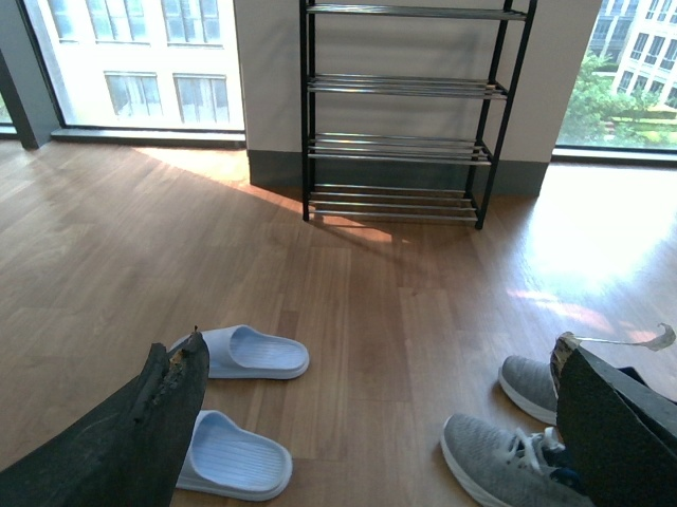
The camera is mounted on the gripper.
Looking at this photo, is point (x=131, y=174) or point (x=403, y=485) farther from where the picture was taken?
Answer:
Point (x=131, y=174) is further away.
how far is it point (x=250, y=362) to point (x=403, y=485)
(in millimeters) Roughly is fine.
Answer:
My estimate is 298 millimetres.
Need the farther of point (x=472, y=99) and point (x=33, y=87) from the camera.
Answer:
Point (x=33, y=87) lies farther out.
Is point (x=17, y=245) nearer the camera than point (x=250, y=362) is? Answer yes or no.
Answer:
no
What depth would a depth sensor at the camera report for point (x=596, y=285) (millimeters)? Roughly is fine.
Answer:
It's about 940 millimetres away.
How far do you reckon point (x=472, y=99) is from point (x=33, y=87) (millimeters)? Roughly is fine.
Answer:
About 1554 millimetres apart.
